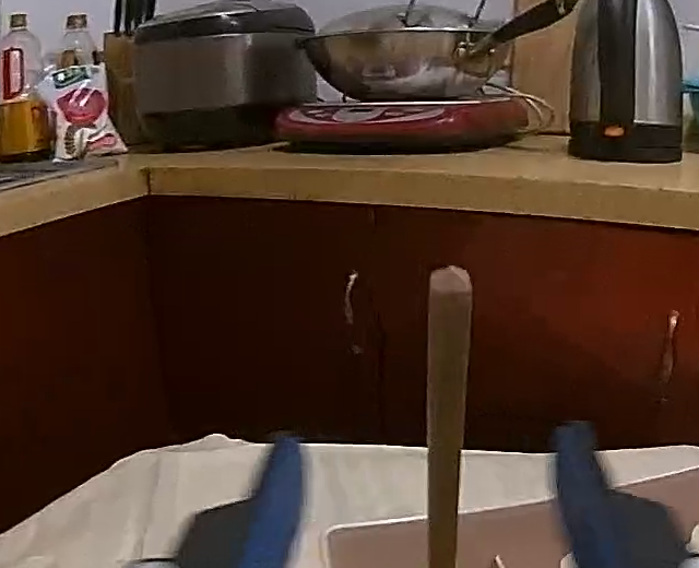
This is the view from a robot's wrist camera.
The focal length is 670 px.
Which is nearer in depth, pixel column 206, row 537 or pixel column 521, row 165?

pixel column 206, row 537

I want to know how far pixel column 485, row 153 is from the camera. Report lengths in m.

about 0.837 m

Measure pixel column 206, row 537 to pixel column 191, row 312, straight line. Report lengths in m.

about 0.857 m

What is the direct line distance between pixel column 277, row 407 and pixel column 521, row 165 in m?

about 0.449 m

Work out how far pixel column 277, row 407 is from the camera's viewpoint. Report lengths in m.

about 0.891 m

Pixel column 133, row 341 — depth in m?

about 0.910 m

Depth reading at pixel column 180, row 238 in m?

about 0.895 m

